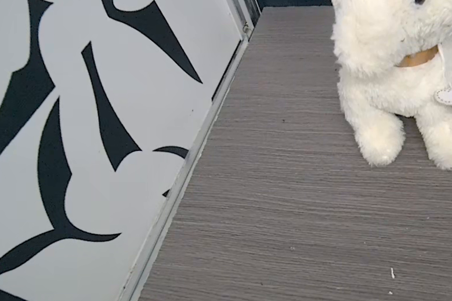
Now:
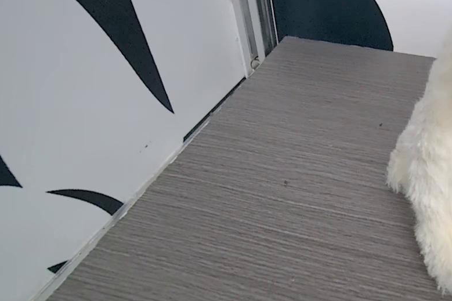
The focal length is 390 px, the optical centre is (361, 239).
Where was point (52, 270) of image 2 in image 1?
[164, 195]
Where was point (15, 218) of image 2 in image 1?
[143, 168]
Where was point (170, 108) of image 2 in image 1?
[200, 81]
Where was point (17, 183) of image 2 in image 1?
[139, 148]
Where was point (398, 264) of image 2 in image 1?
[349, 155]
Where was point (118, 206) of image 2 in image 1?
[186, 152]
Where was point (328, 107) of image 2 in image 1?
[301, 62]
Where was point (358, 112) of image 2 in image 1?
[321, 62]
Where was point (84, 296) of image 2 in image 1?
[195, 199]
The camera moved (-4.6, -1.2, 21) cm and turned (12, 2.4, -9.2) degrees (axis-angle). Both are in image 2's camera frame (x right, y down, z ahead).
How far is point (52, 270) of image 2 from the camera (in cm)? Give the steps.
In image 1: (164, 195)
Lens distortion: small
Corrected for the turn = (164, 195) rotated by (-12, -2.4, 9.2) degrees = (148, 244)
Shift in x = 148 - 52 = 96 px
Pixels from centre = 148 - 361 = -213 px
Depth = (focal length * move right - pixels from centre * move ahead) / shift = (390 * (-4.6) - (-213) * 21) / 96 = (-1794 - (-4473)) / 96 = 2679 / 96 = 27.9 cm
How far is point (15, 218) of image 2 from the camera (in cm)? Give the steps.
In image 1: (143, 168)
Lens distortion: small, but non-square pixels can throw off triangulation
Depth by eye: about 25.0 cm
